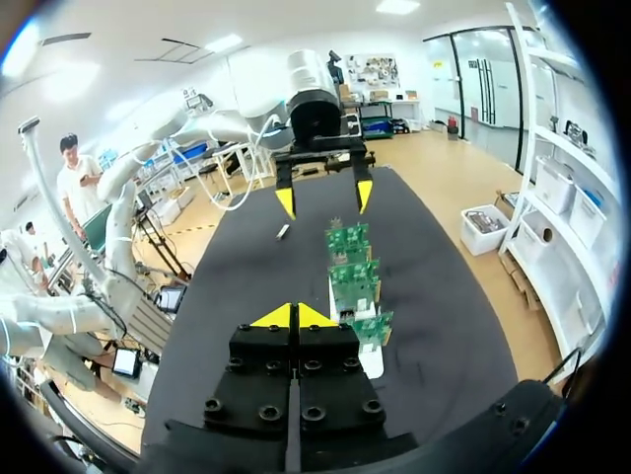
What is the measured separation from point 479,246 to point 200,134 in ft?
5.506

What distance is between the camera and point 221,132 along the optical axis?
0.493 m

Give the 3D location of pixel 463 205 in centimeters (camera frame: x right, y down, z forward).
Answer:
(153.3, -24.7, 155.9)

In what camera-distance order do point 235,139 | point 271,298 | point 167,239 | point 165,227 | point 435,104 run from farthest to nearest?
1. point 435,104
2. point 165,227
3. point 167,239
4. point 235,139
5. point 271,298

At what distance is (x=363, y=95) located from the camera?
11.131 feet

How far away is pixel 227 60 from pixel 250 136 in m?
4.106

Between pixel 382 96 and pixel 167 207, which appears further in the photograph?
pixel 382 96

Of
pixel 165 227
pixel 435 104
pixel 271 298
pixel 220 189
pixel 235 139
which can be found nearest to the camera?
pixel 271 298

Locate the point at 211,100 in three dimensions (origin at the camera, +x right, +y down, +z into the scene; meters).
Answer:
(-1.873, -2.663, 3.311)

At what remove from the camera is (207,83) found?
10.139ft

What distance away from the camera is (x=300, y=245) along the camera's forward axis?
1.730ft

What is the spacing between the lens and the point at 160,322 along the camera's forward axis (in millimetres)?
642

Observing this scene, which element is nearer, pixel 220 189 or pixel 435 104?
pixel 220 189

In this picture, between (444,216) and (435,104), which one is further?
(435,104)

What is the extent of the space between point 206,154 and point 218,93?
6.017 feet

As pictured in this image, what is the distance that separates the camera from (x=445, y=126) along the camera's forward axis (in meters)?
3.282

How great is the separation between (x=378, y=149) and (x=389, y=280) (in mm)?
3241

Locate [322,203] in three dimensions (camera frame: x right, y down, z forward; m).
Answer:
(0.060, -0.088, 0.658)

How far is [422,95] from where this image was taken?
3.289 metres

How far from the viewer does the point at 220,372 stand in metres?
0.292

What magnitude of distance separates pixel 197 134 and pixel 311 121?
18.35 inches

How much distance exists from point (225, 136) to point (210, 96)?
4.066m

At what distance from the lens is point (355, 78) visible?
323.4 cm
